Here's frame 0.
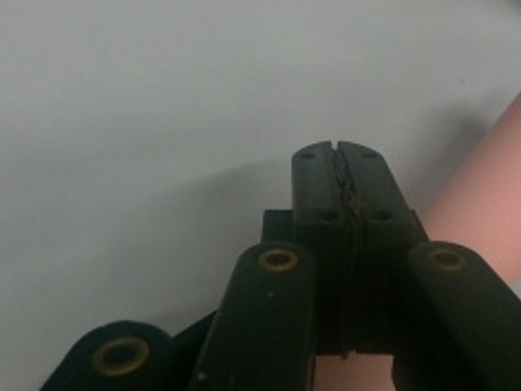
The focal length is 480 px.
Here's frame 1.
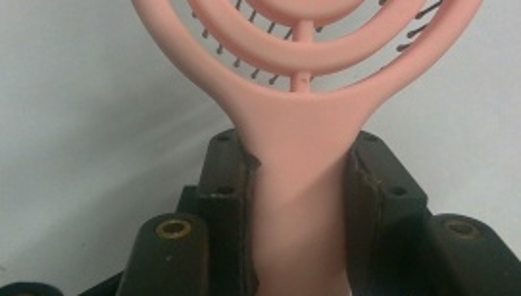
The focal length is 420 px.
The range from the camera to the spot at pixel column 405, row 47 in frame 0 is 5.9 in.
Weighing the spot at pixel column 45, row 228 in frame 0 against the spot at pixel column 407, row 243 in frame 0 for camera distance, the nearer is the spot at pixel column 407, row 243 in frame 0.
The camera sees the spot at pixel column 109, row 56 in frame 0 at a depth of 5.6 in.
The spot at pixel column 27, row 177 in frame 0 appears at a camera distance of 5.0 in.
